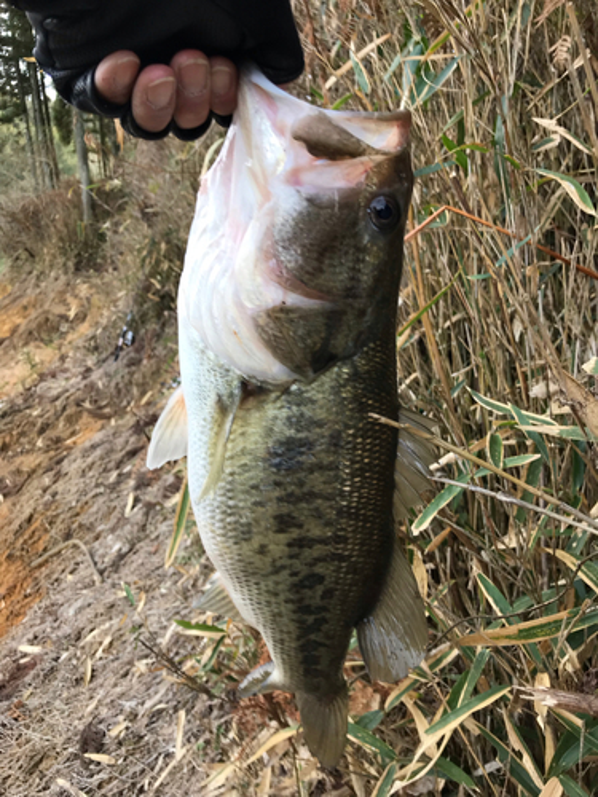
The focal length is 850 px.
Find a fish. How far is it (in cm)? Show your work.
Location: (300, 396)
Endpoints: (281, 90), (324, 764)
Apparent size = √((324 − 281)² + (764 − 90)²) = 675 px
Real size ≈ 37.0 cm
Distance from the camera = focal length × real size ÷ apparent size = 850 × 37.0 ÷ 675 = 46.6 cm
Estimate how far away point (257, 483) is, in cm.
46.9
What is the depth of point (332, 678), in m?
0.505
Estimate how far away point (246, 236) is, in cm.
45.3
